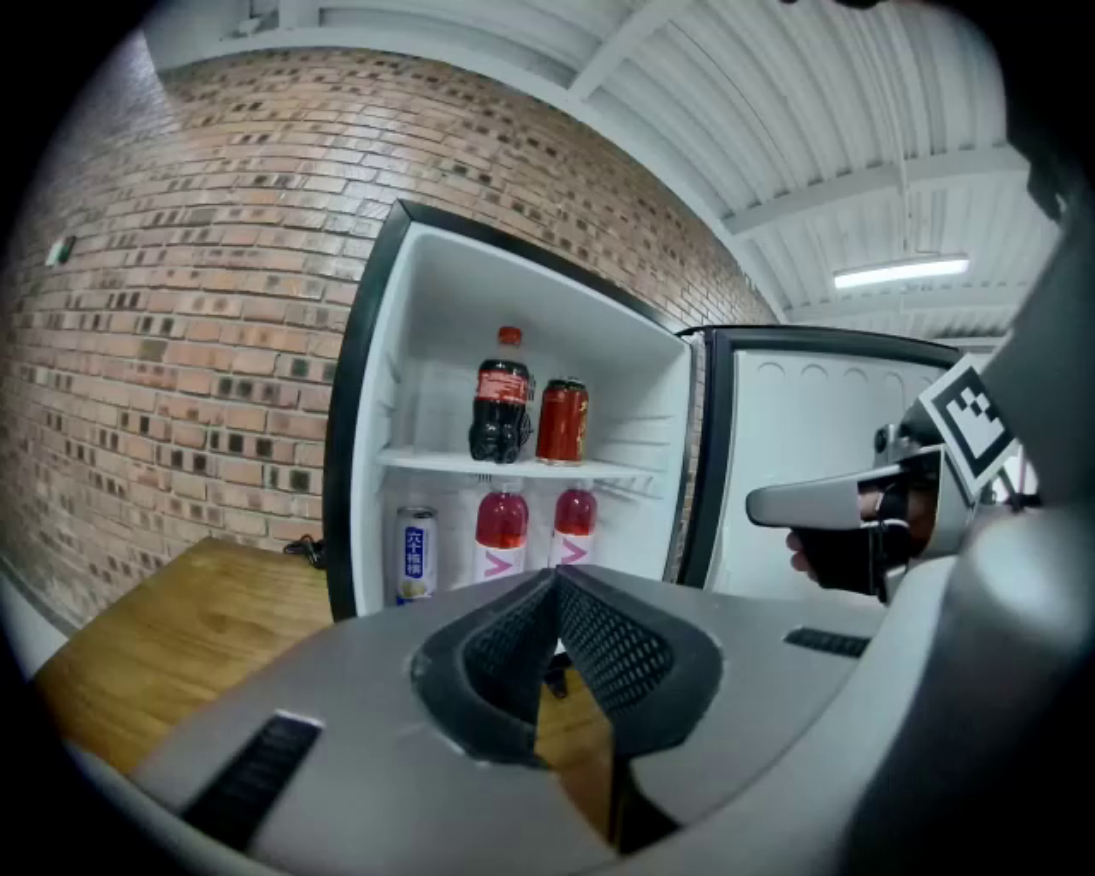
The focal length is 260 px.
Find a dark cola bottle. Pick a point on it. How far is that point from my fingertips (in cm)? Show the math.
Where the fingertips would meet: at (567, 554), depth ≈ 11.0 cm
Dark cola bottle: at (500, 404), depth ≈ 28.3 cm
Ahead = object depth - fingertip depth = 28.3 - 11.0 = 17.3 cm
Right of the fingertips ≈ -6.2 cm
Down from the fingertips ≈ -8.9 cm
Straight-line distance = √(ahead² + right² + down²) = √(17.3² + (-6.2)² + (-8.9)²) = 20.4 cm
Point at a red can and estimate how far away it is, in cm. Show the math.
Position in the image: (562, 421)
Edges: (539, 417), (585, 423)
Size in pixels = √((585 - 539)² + (423 - 417)²) = 46 px
Real size ≈ 6.1 cm
Depth = focal length × real size / size in pixels = 260 × 6.1 / 46 = 34.5 cm
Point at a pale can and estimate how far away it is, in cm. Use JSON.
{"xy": [418, 555], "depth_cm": 25.7}
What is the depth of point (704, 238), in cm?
115.0
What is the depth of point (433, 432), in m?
0.37
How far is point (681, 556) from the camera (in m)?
0.32
